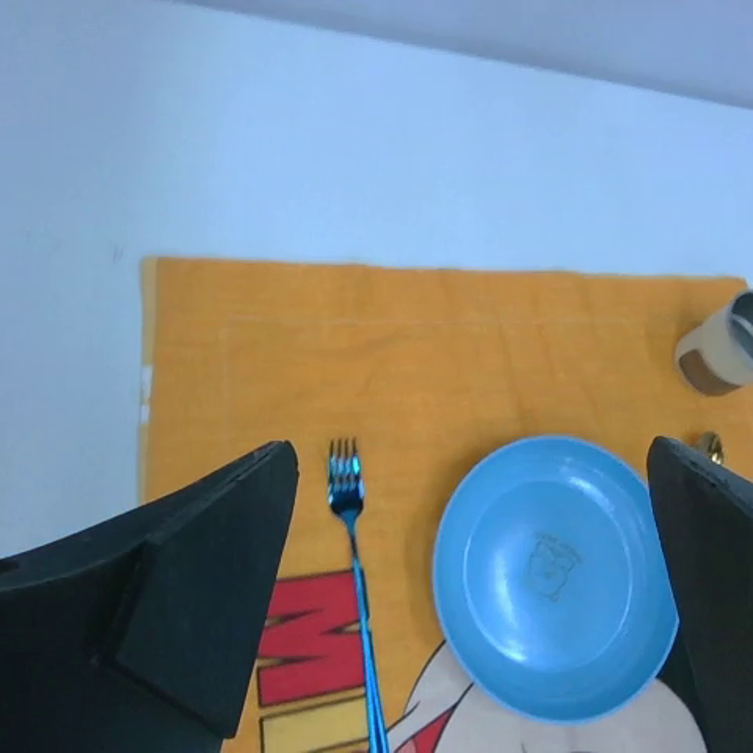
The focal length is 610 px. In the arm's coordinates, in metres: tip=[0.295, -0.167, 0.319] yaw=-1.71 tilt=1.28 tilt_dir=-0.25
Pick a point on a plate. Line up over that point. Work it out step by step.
Plate: at (554, 600)
Going straight down, the gripper lands at: (324, 566)
Gap right in the image: about 0.170 m
Gap up in the image: about -0.018 m
Image right, in the arm's axes = (cos(yaw), sin(yaw)) = (cos(-1.71), sin(-1.71)) = (-0.139, -0.990)
Image up, in the arm's axes = (-sin(yaw), cos(yaw)) = (0.990, -0.139)
Move = gap right * image right + gap up * image up = 0.170 * (-0.139, -0.990) + (-0.018) * (0.990, -0.139) = (-0.041, -0.166) m
Goal = tip + move = (0.295, -0.167) + (-0.041, -0.166) = (0.254, -0.333) m
Distance to move = sqrt((-0.041)^2 + (-0.166)^2) = 0.171 m
Lined up already (within 0.02 m)? 0.171 >= 0.02, so no
